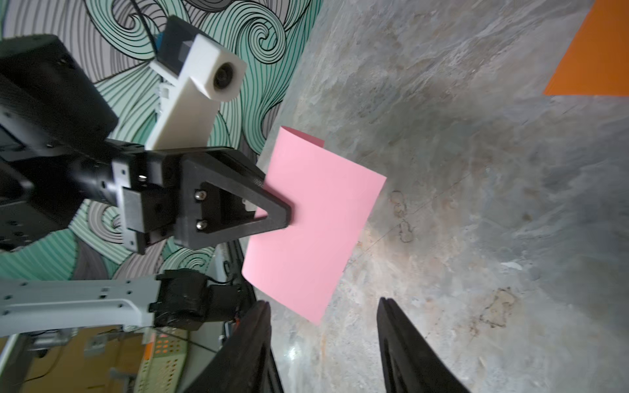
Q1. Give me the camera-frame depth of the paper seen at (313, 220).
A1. ~15.5 cm

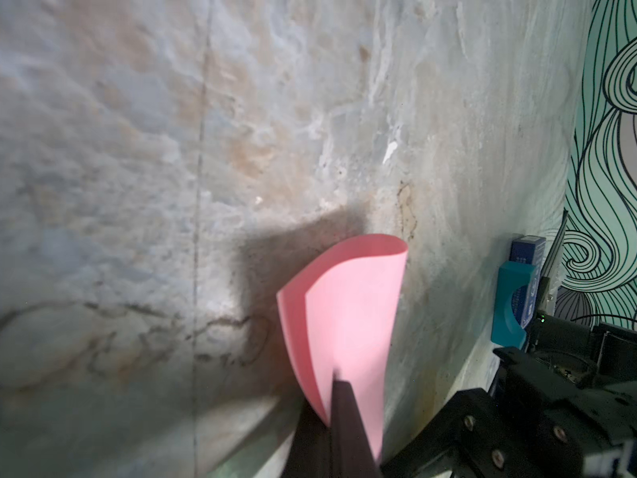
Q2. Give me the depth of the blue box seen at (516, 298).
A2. ~24.8 cm

